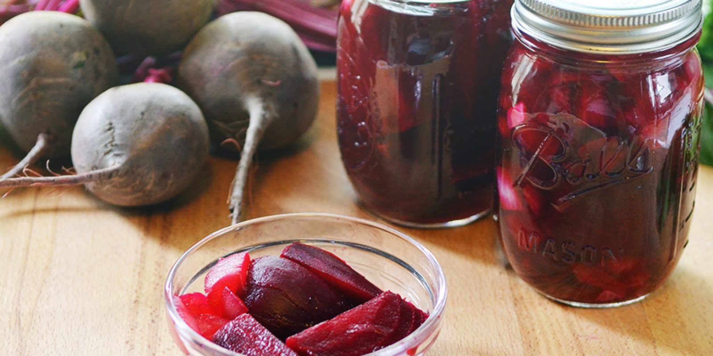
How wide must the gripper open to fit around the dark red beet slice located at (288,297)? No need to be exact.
3 cm, roughly.
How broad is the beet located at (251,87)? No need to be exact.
Roughly 7 cm.
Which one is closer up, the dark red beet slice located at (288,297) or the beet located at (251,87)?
Should be the dark red beet slice.
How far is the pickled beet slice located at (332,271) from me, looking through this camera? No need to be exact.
The depth is 45 cm.
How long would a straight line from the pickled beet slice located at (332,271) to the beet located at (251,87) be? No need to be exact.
roughly 17 cm
